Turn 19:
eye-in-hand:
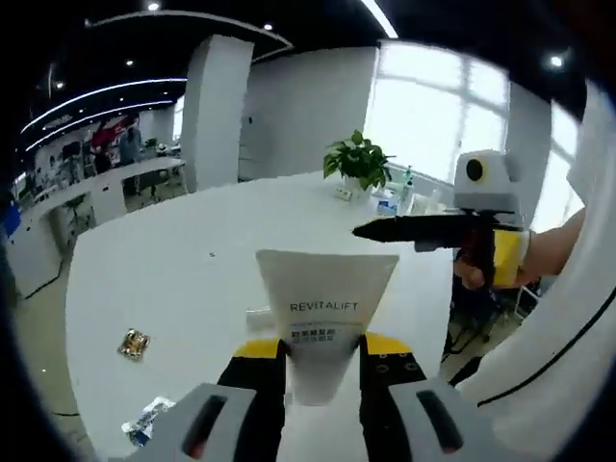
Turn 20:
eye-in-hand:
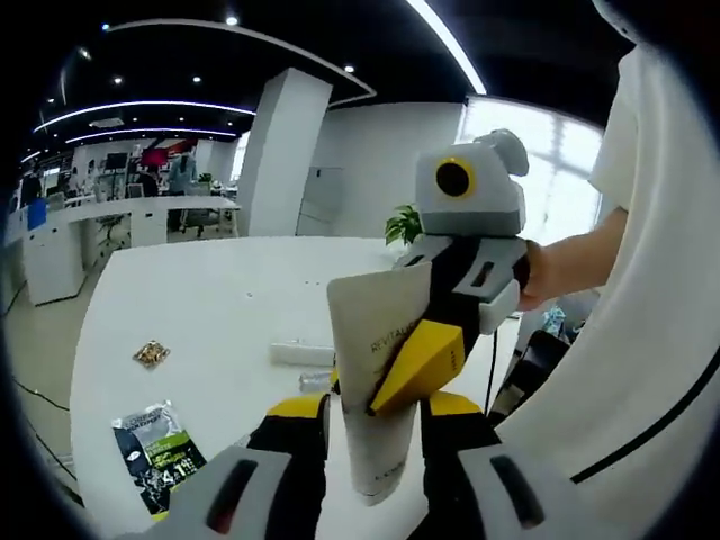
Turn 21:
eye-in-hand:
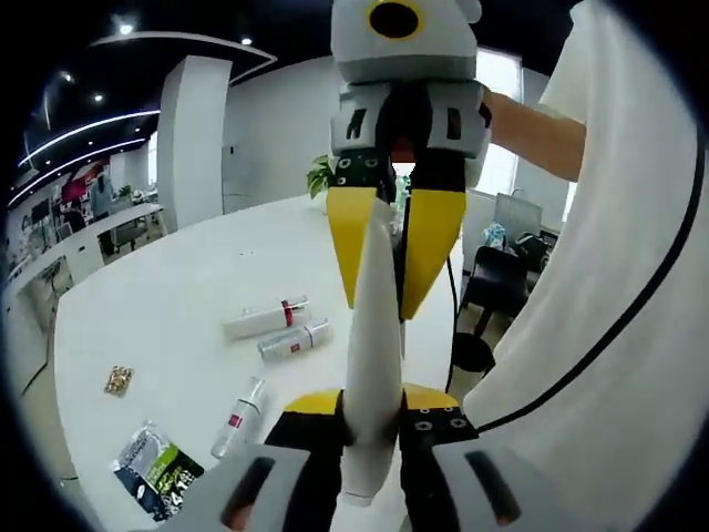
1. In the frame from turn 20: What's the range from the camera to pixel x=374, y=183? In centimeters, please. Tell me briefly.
It's 292 cm away.
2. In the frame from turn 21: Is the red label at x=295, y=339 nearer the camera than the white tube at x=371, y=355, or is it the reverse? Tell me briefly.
The white tube sits closer.
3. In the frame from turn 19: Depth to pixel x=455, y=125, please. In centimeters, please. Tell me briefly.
Maybe 163 cm.
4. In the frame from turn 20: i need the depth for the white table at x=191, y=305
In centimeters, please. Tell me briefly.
44 cm or so.
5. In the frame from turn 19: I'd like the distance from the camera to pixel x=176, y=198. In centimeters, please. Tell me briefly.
It's roughly 81 cm from the lens.
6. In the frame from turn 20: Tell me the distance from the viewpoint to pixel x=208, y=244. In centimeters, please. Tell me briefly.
I'd estimate 83 cm.
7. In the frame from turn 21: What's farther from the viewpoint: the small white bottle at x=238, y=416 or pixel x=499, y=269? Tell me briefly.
Farther: pixel x=499, y=269
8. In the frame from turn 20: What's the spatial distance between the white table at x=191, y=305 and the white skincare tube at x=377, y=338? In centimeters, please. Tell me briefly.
Around 55 cm.
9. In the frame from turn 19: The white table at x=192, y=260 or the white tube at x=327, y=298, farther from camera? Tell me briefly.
That's the white table.
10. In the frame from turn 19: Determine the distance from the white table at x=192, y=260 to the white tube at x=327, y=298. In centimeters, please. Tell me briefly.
Just about 50 cm.
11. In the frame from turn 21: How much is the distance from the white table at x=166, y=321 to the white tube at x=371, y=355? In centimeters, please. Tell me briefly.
It's about 49 cm.
